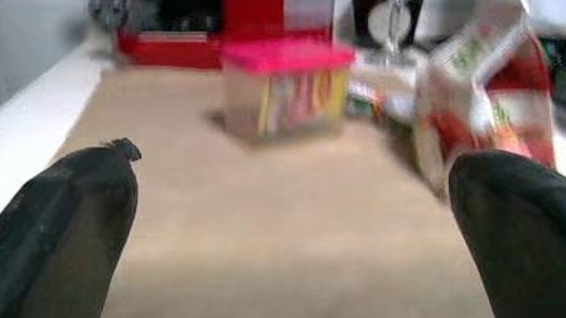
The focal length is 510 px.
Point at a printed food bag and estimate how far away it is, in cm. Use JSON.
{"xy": [483, 86], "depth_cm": 27.6}
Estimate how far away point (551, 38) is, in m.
0.58
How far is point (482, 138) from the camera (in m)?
0.28
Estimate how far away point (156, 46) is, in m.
0.57
